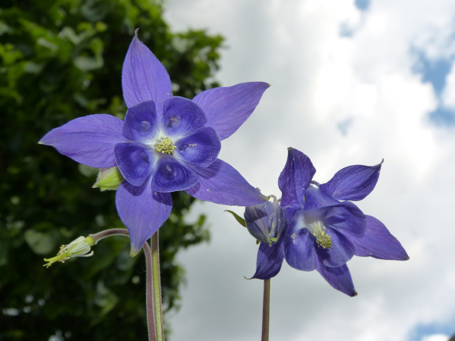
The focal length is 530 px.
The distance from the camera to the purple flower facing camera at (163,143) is 126 mm.
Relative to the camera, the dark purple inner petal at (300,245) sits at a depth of 131 mm.
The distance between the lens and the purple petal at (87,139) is 115 mm.
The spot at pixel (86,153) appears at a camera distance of 115 mm.
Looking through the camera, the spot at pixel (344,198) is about 131 mm away.
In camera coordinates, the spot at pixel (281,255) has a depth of 128 mm.
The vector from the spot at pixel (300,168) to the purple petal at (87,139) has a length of 48 mm.
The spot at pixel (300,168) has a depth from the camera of 122 mm.
